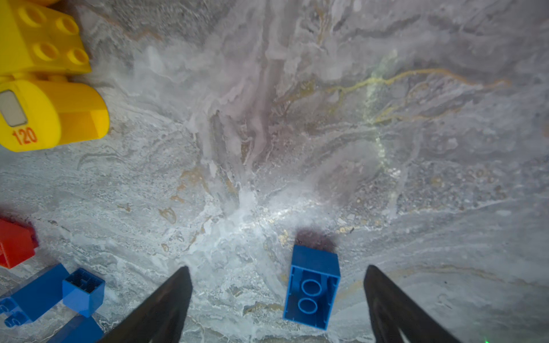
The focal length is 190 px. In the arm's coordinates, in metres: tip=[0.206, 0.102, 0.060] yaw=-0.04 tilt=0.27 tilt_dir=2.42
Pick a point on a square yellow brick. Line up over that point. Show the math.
Square yellow brick: pixel (46, 31)
Spot straight below the gripper: (288, 219)
Offset right in the image ≈ -0.142 m
Offset up in the image ≈ 0.114 m
Image right, in the arm's axes = (cos(yaw), sin(yaw)) = (cos(-0.04), sin(-0.04)) = (0.999, -0.040)
Image up, in the arm's axes = (-sin(yaw), cos(yaw)) = (0.040, 0.999)
Move = offset right × image right + offset up × image up = -0.142 × (0.999, -0.040) + 0.114 × (0.040, 0.999) = (-0.137, 0.120) m
Target = tip + move = (0.206, 0.102) + (-0.137, 0.120) = (0.069, 0.222) m
Length of the move = √((-0.137)² + 0.120²) = 0.182 m
Lined up before moving (within 0.02 m)? 0.182 ≥ 0.02, so no
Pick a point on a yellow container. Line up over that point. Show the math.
Yellow container: pixel (52, 113)
Spot straight below the gripper: (288, 219)
Offset right in the image ≈ -0.139 m
Offset up in the image ≈ 0.071 m
Image right, in the arm's axes = (cos(yaw), sin(yaw)) = (cos(-0.04), sin(-0.04)) = (0.999, -0.040)
Image up, in the arm's axes = (-sin(yaw), cos(yaw)) = (0.040, 0.999)
Move = offset right × image right + offset up × image up = -0.139 × (0.999, -0.040) + 0.071 × (0.040, 0.999) = (-0.136, 0.076) m
Target = tip + move = (0.206, 0.102) + (-0.136, 0.076) = (0.070, 0.178) m
Length of the move = √((-0.136)² + 0.076²) = 0.156 m
Lined up before moving (within 0.02 m)? 0.156 ≥ 0.02, so no
